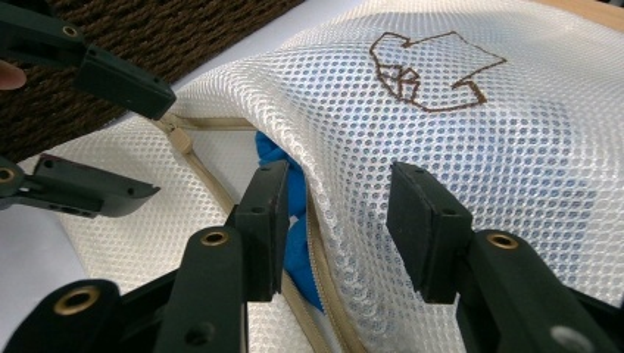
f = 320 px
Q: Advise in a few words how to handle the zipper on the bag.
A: Pull gently, avoiding snagging the fabric.
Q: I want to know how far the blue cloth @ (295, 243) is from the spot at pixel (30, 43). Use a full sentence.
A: The spot at pixel (30, 43) lies at a distance from the blue cloth @ (295, 243) of about 13.9 centimeters.
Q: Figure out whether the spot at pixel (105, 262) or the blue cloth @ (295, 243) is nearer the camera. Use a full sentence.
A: Comparing the blue cloth @ (295, 243) and the spot at pixel (105, 262), the smaller distance from the camera belongs to the blue cloth @ (295, 243).
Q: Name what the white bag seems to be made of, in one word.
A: Mesh
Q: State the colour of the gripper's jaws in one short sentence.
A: The gripper's jaws are black.
